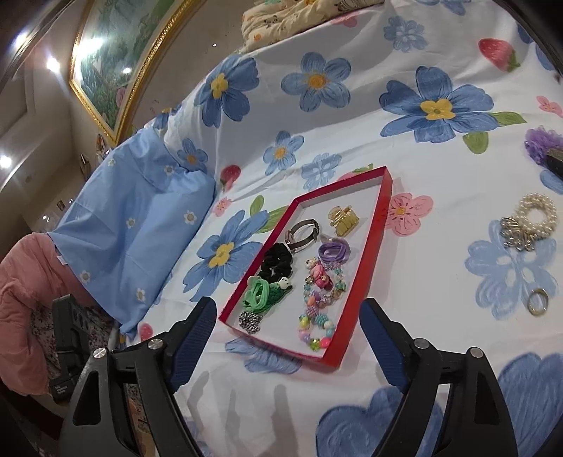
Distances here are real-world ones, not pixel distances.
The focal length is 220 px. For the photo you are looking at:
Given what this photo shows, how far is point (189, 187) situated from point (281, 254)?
57.0 cm

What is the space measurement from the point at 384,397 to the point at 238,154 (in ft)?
2.361

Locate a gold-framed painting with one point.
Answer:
(123, 52)

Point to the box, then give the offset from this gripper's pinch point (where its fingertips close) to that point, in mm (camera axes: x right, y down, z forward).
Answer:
(369, 266), offset (87, -9, 86)

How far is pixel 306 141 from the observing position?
0.522 metres

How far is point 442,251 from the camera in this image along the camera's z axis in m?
0.178

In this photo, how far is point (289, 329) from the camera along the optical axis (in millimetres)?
242

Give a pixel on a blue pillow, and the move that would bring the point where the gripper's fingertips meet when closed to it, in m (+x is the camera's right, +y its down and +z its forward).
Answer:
(140, 229), offset (-0.563, -0.084, 0.571)

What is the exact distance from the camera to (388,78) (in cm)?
35.4

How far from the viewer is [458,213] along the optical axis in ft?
0.614

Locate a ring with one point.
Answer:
[537,301]

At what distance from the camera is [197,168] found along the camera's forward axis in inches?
31.22

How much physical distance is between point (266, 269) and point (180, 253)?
1.513ft

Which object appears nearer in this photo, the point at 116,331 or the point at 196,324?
the point at 196,324

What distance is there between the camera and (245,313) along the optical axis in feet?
1.006

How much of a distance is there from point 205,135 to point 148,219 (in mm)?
384

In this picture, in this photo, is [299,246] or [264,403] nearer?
[264,403]

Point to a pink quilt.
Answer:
(21, 299)

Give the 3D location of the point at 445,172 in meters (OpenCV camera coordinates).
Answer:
(0.222, -0.095, 0.230)

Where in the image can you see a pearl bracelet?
(535,214)

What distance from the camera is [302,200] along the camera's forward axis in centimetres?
44.2

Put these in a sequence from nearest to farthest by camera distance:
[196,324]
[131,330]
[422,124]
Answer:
[196,324], [422,124], [131,330]

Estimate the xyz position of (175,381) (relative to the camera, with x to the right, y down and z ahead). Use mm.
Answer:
(-41, 53, 61)
